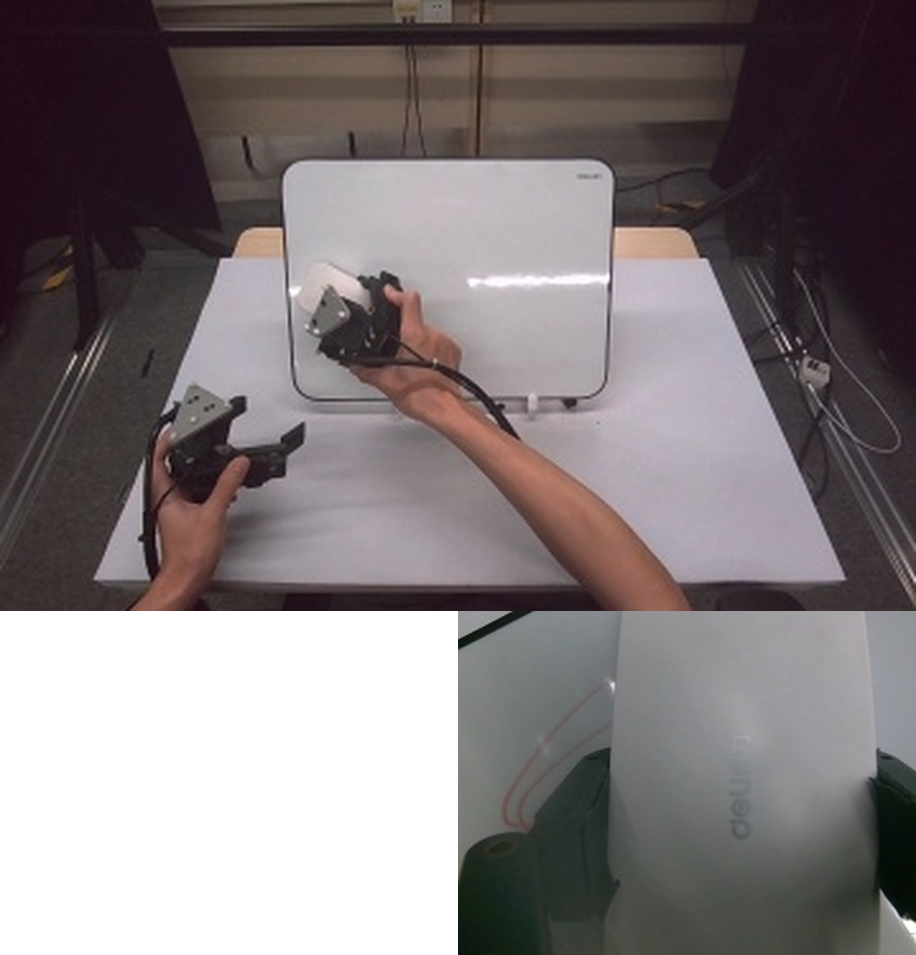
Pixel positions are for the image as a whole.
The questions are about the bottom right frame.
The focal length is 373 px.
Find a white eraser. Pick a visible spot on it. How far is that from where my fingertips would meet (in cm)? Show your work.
Where the fingertips would meet: at (729, 770), depth ≈ 11.2 cm
White eraser: at (744, 757), depth ≈ 7.9 cm
Forward = object depth − fingertip depth = 7.9 − 11.2 = -3.3 cm
Right of the fingertips ≈ 0.1 cm
Down from the fingertips ≈ -0.5 cm
Distance = √(forward² + right² + down²) = √((-3.3)² + 0.1² + (-0.5)²) = 3.3 cm
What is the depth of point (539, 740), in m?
0.119
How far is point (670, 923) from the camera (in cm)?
7.7
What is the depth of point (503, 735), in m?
0.120
